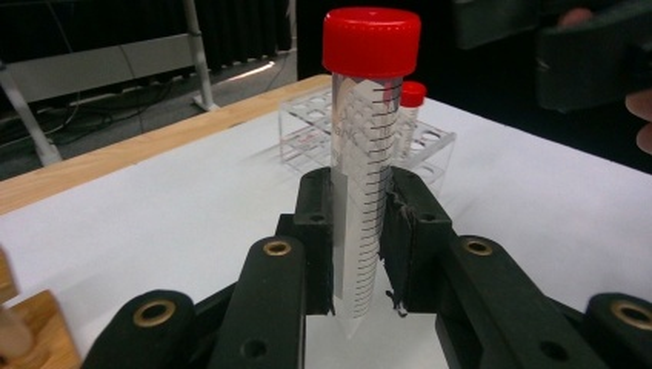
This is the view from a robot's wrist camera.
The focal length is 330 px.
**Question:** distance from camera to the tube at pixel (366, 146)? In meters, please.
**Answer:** I'd estimate 0.073m.

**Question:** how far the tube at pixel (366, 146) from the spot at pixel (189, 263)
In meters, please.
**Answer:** approx 0.232m

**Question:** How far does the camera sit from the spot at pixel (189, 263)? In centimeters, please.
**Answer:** I'd estimate 26.2cm.

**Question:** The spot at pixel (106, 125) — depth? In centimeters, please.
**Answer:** Depth: 164.5cm.

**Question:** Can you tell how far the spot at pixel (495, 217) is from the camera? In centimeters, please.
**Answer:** 31.6cm or so.

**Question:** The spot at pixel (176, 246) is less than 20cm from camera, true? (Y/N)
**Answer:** N

